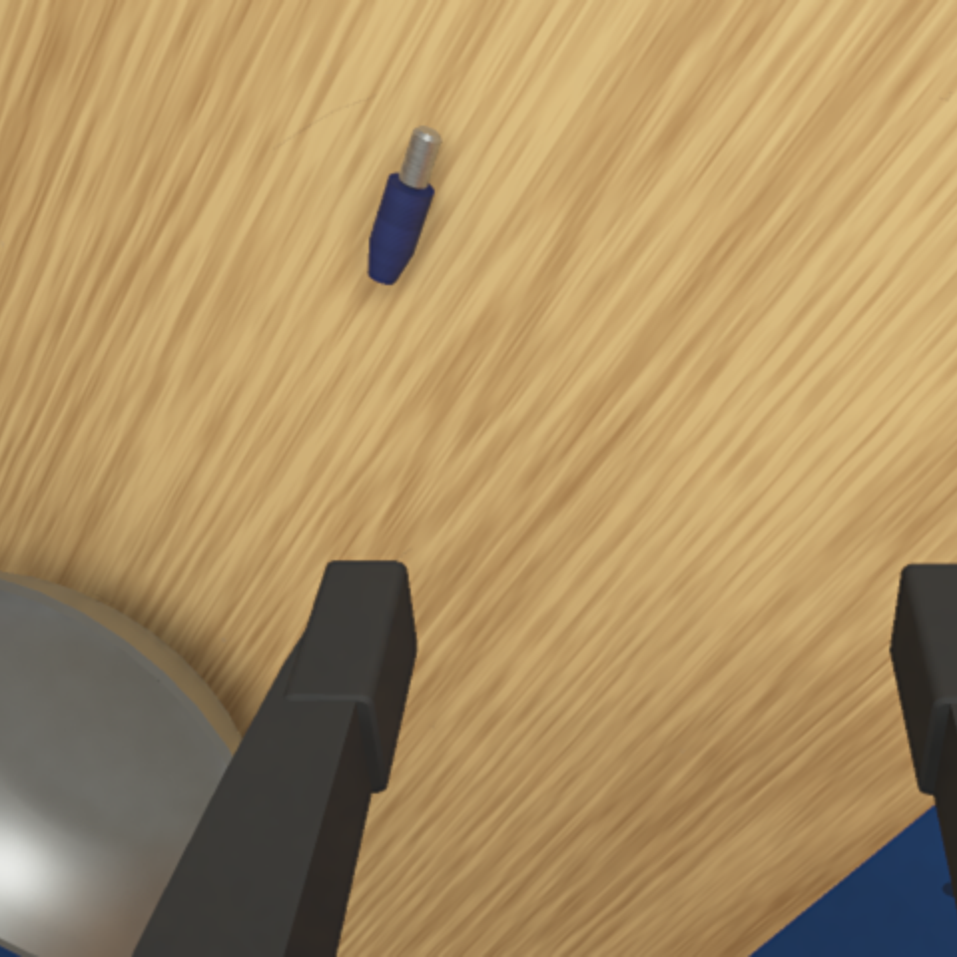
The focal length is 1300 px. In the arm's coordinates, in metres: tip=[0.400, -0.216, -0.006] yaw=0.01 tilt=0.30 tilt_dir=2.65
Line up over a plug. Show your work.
Plug: pixel (403, 208)
Where the gripper would land: (785, 350)
Error right in the picture ≈ -0.071 m
Error up in the picture ≈ 0.023 m
Picture right, in the arm's axes = (cos(yaw), sin(yaw)) = (cos(0.01), sin(0.01)) = (1.000, 0.010)
Picture up, in the arm's axes = (-sin(yaw), cos(yaw)) = (-0.010, 1.000)
Move = error right × picture right + error up × picture up = -0.071 × (1.000, 0.010) + 0.023 × (-0.010, 1.000) = (-0.071, 0.022) m
Goal = tip + move = (0.400, -0.216) + (-0.071, 0.022) = (0.329, -0.194) m
Length of the move = √((-0.071)² + 0.022²) = 0.074 m
Lined up before the move (within 0.02 m)? 0.074 ≥ 0.02, so no
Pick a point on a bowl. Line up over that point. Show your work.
Bowl: pixel (20, 752)
Where the gripper would land: (785, 350)
Error right in the picture ≈ -0.196 m
Error up in the picture ≈ -0.135 m
Picture right, in the arm's axes = (cos(yaw), sin(yaw)) = (cos(0.01), sin(0.01)) = (1.000, 0.010)
Picture up, in the arm's axes = (-sin(yaw), cos(yaw)) = (-0.010, 1.000)
Move = error right × picture right + error up × picture up = -0.196 × (1.000, 0.010) + (-0.135) × (-0.010, 1.000) = (-0.195, -0.137) m
Goal = tip + move = (0.400, -0.216) + (-0.195, -0.137) = (0.205, -0.353) m
Length of the move = √((-0.195)² + (-0.137)²) = 0.238 m
Lined up before the move (within 0.02 m)? 0.238 ≥ 0.02, so no
